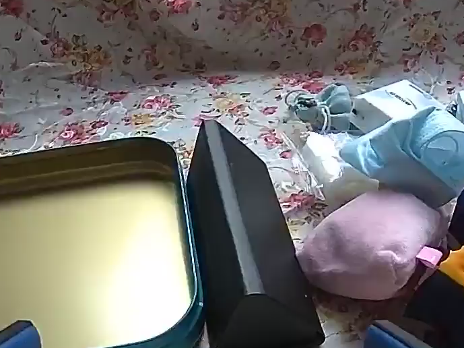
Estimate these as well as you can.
> teleop here, will the pink pouch near <368, 249> fit between the pads at 20 cm open? (yes/no)
Yes.
> If I drew a straight line from the gold-lined metal tin near <76, 243> to the blue face mask near <427, 155>, how long would it be? Answer in centimeters. Digits only.
25.5
> Work out which of the gold-lined metal tin near <76, 243> and the pink pouch near <368, 249> is closer to the camera.
pink pouch
